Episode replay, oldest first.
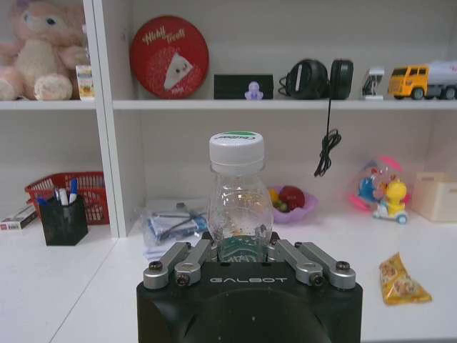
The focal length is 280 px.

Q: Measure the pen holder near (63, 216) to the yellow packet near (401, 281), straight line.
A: Approx. 725 mm
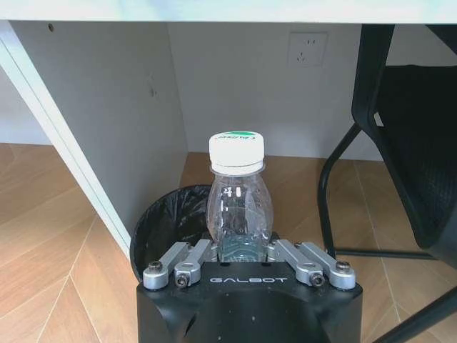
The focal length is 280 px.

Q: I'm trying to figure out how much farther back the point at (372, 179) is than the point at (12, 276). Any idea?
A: Approx. 185 mm
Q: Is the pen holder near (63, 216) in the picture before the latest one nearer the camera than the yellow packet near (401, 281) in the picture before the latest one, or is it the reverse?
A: The yellow packet
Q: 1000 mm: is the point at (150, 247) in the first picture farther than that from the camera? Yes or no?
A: No
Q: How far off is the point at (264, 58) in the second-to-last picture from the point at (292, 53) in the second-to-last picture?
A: Approx. 88 mm
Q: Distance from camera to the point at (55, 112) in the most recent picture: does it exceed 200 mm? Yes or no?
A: Yes
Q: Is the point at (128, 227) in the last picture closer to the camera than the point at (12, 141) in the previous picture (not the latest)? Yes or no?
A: Yes
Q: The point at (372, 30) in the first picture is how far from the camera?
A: Approx. 831 mm
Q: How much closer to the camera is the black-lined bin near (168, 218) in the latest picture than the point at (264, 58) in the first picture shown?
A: 270 mm
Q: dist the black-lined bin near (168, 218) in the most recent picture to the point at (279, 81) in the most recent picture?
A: Approx. 496 mm
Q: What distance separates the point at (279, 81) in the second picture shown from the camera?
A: Approx. 790 mm
